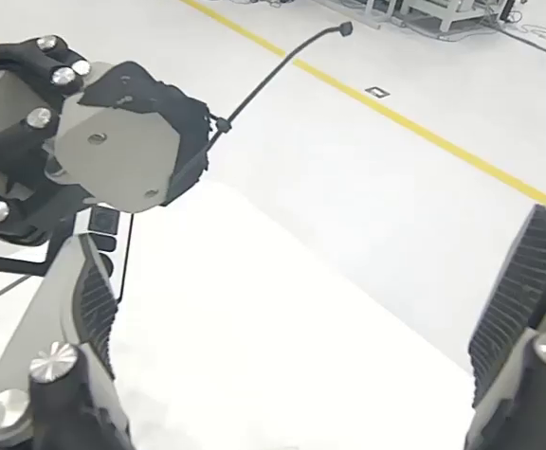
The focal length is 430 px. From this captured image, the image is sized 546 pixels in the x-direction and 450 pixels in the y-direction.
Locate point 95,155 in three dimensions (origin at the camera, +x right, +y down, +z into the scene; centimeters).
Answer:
(-5.9, -2.4, 14.5)

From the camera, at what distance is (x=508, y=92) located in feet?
9.11

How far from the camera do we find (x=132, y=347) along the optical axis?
0.41 m

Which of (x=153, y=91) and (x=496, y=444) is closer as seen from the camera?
(x=496, y=444)

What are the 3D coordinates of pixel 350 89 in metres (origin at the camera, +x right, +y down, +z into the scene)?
(0.472, -0.818, 2.470)

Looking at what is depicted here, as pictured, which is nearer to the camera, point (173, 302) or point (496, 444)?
point (496, 444)

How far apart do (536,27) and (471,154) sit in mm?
2905

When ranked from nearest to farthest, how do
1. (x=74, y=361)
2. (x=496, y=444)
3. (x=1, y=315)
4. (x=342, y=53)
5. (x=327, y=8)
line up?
(x=496, y=444)
(x=74, y=361)
(x=1, y=315)
(x=342, y=53)
(x=327, y=8)

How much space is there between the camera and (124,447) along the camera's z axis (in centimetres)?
7.3

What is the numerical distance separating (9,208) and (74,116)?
0.139 feet

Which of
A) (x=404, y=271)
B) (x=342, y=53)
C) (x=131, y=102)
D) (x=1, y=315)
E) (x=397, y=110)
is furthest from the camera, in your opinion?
(x=342, y=53)

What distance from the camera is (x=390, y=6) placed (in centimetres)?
348.0

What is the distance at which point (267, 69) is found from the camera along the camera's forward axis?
254.3cm

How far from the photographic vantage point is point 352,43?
10.019ft

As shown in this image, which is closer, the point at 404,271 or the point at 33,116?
the point at 33,116

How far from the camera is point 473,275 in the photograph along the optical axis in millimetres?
1522

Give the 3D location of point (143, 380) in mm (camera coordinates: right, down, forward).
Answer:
(-112, 135, 385)

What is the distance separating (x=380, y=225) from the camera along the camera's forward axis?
1652mm

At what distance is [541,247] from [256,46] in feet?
9.63

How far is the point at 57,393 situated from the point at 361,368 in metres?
0.39

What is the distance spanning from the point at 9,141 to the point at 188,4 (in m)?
3.47

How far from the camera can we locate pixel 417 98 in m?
2.52

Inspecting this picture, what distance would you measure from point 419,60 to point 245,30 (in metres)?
1.28
